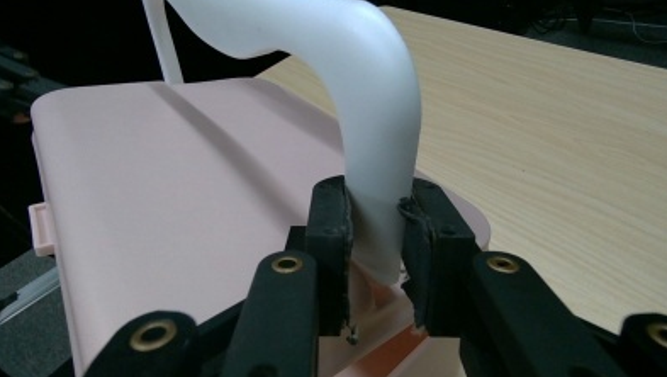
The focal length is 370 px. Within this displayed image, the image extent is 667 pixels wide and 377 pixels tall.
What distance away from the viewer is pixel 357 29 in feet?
0.243

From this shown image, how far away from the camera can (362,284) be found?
99 millimetres

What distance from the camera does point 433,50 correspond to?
0.554 metres

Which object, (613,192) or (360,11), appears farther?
(613,192)

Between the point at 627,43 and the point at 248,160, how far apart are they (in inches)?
74.51

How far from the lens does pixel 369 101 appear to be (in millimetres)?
77

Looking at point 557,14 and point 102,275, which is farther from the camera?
point 557,14

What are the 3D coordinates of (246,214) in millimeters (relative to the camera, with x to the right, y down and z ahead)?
(-28, 8, 120)

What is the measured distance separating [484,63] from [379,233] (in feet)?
1.607

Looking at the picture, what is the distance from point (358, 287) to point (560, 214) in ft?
0.979

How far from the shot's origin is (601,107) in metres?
0.400

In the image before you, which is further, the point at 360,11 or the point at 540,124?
the point at 540,124

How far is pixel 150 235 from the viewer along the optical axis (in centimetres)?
10.4

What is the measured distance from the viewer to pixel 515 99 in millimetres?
438

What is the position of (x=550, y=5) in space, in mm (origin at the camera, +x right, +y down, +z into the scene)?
(1045, -878, 1723)

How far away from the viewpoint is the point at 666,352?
0.169ft

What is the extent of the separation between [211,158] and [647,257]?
329 mm
